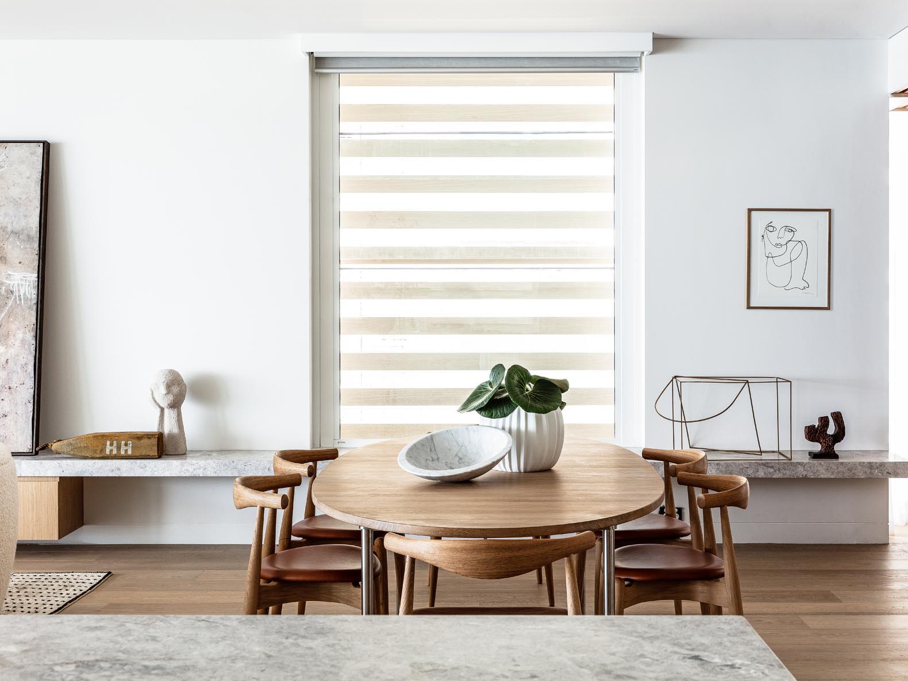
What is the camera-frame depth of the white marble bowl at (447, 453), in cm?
254.5
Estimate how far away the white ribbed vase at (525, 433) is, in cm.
249.6
